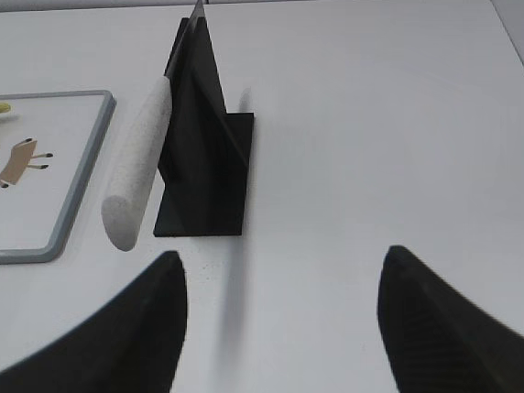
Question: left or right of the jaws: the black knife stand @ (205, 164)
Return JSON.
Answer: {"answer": "left"}

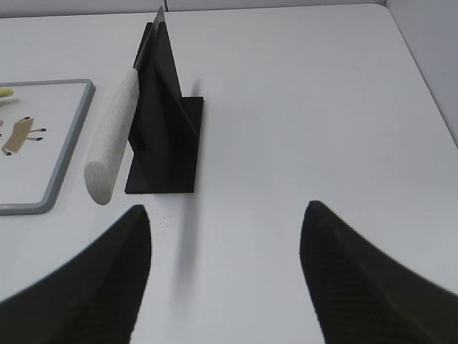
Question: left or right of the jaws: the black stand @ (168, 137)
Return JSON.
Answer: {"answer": "left"}

